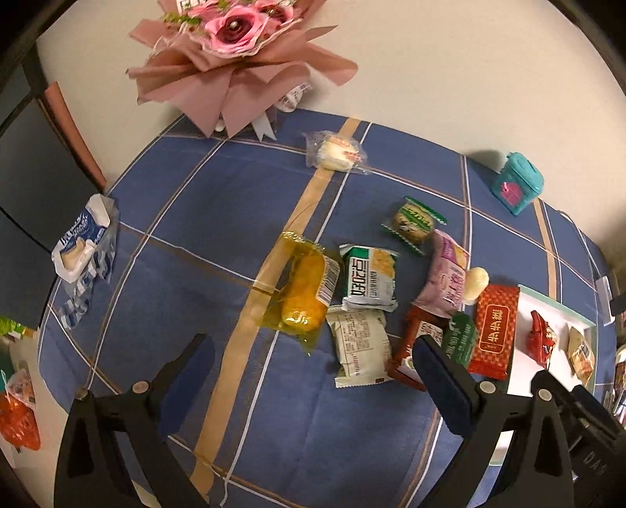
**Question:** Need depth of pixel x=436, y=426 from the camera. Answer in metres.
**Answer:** 0.191 metres

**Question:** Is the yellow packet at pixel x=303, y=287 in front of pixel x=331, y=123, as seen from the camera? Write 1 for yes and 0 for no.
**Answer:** 1

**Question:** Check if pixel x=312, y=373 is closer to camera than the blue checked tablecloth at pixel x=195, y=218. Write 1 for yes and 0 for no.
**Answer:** 1

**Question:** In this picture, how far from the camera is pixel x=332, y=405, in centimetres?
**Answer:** 20.7 centimetres

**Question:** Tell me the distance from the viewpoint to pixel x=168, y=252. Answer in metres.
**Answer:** 0.280 metres

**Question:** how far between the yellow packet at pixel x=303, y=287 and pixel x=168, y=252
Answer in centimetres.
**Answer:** 20.0 centimetres

